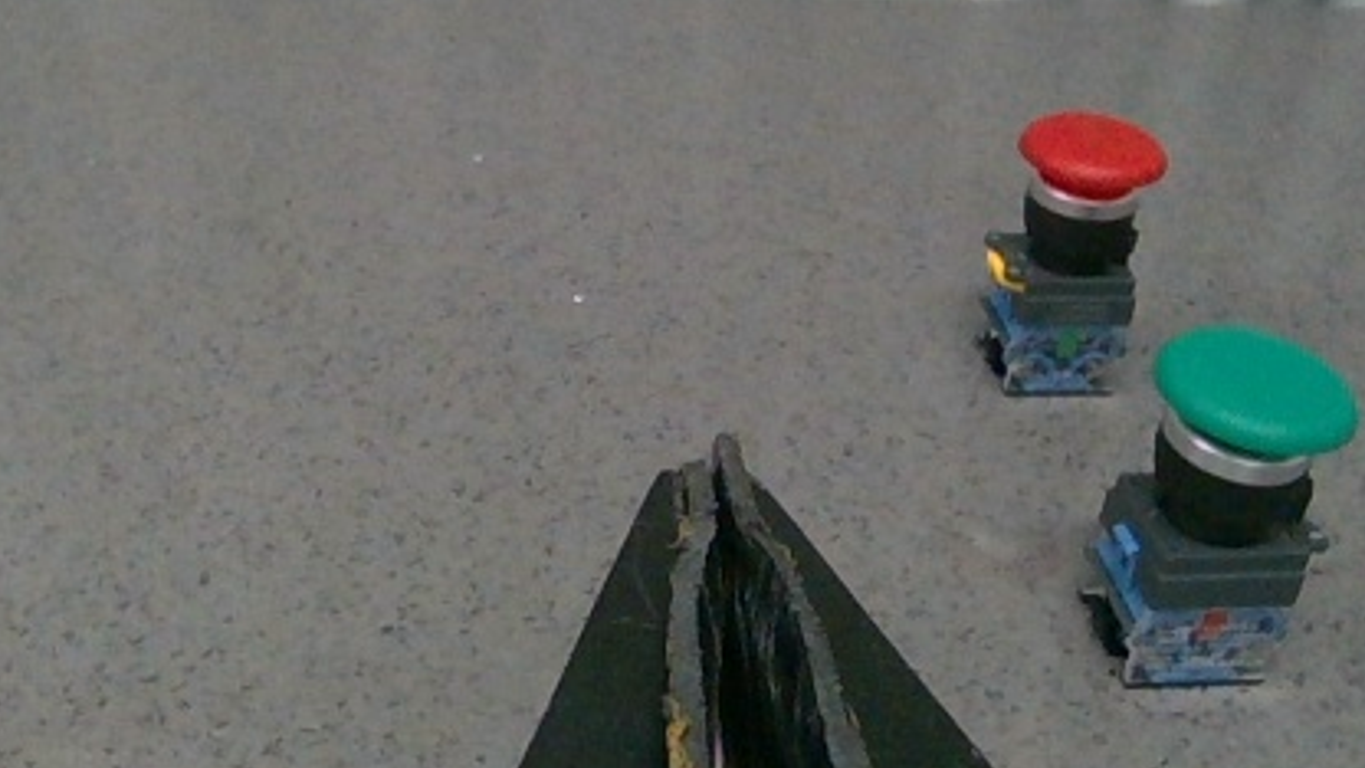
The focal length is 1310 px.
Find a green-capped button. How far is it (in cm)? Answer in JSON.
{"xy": [1245, 388], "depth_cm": 26.7}
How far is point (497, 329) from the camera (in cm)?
41.5
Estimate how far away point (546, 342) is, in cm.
40.9
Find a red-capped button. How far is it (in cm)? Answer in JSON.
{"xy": [1084, 152], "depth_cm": 35.6}
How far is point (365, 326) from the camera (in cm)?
41.5
